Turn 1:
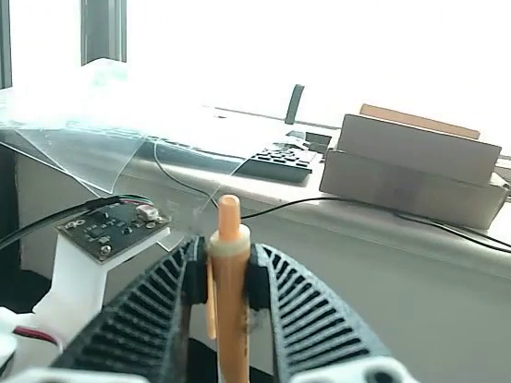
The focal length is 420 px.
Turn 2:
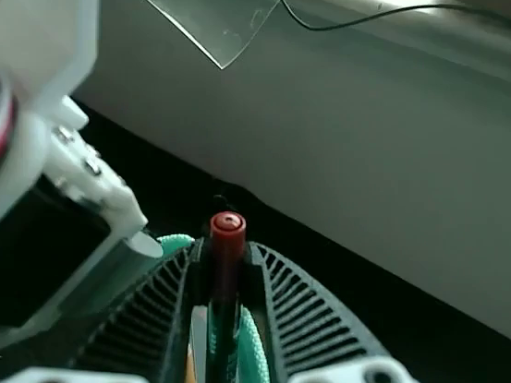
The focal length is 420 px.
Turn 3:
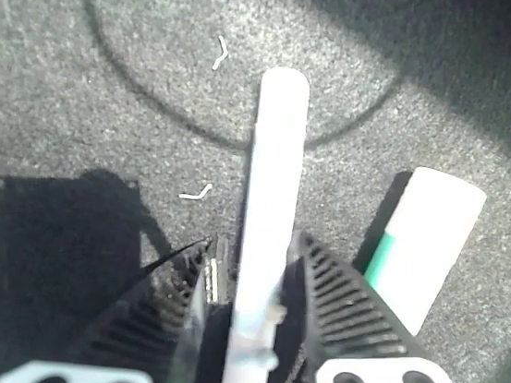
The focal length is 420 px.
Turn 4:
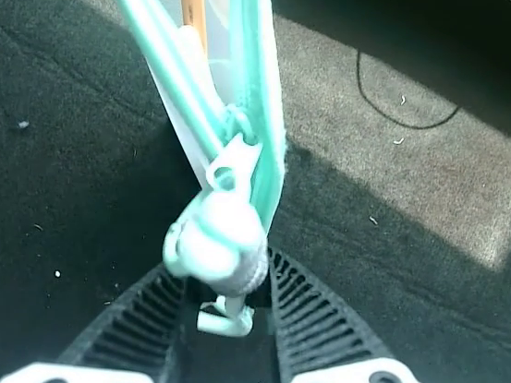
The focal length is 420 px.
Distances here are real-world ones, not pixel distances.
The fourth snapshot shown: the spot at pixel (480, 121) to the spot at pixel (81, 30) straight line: 32.8 centimeters
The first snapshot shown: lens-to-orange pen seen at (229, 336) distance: 14.6 centimeters
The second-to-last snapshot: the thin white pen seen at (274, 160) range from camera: 12.0 centimeters
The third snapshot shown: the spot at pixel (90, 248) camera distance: 12.1 centimeters
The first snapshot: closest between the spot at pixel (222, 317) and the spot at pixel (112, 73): The spot at pixel (222, 317)
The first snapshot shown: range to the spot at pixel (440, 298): 46.0 centimeters
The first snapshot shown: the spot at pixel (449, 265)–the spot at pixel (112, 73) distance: 65.4 centimeters
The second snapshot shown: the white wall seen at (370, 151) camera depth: 43.6 centimeters
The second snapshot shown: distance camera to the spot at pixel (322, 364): 8.5 centimeters
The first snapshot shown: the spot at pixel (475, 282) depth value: 44.1 centimeters
